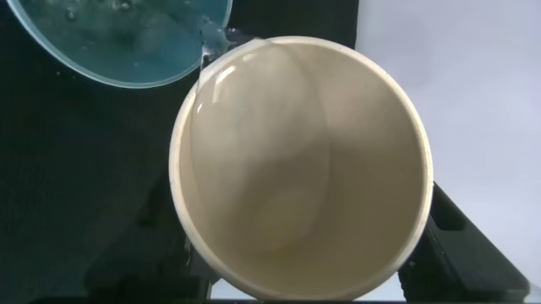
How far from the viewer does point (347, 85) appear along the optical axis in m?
0.096

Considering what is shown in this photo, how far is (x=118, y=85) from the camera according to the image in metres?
0.105

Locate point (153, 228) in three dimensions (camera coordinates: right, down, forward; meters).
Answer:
(-0.032, 0.021, 0.077)

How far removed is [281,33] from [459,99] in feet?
0.915

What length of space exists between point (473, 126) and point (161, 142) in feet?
1.352

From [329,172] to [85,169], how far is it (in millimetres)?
186

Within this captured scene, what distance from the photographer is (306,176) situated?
12.2cm

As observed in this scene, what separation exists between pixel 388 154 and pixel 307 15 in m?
0.229

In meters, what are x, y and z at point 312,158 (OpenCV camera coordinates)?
(0.019, 0.001, 0.120)

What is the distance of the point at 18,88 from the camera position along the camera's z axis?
16.1 centimetres

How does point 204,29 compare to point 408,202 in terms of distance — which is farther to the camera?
point 204,29

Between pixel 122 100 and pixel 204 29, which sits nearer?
pixel 204 29

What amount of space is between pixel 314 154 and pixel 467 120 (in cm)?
37.4

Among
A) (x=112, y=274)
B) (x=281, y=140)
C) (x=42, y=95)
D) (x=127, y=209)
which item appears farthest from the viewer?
(x=127, y=209)

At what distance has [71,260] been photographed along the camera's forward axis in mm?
230

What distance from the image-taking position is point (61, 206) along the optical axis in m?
0.206

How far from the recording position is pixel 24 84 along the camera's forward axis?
0.161 metres

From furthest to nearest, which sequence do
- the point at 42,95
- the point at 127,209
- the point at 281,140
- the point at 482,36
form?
1. the point at 482,36
2. the point at 127,209
3. the point at 42,95
4. the point at 281,140

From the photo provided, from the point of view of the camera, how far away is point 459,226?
0.079m

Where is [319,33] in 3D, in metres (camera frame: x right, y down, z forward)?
(0.055, -0.132, 0.297)

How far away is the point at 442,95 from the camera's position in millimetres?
378

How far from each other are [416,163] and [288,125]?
0.050 meters

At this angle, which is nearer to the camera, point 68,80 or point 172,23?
point 172,23
